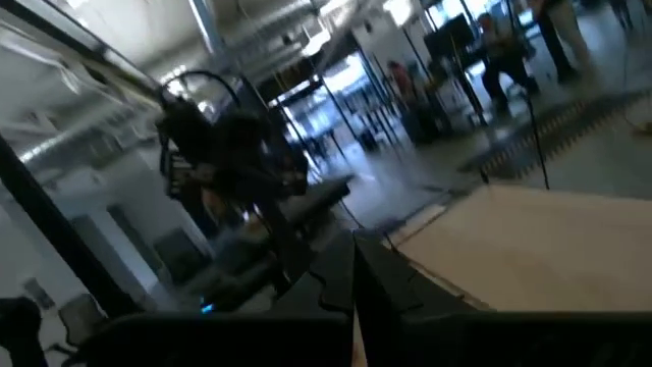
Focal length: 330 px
- the point at <47, 66> distance from lens: 3.40 metres
- farthest of the point at <99, 83> and the point at <242, 185>: the point at <99, 83>
- which farther the point at <478, 17> vs the point at <605, 208>: the point at <478, 17>
- the point at <199, 169> depth: 0.39 metres
- Euclidean the point at <47, 66>–the point at <99, 83>: 0.53 metres
- depth at the point at <581, 42>: 3.86 metres
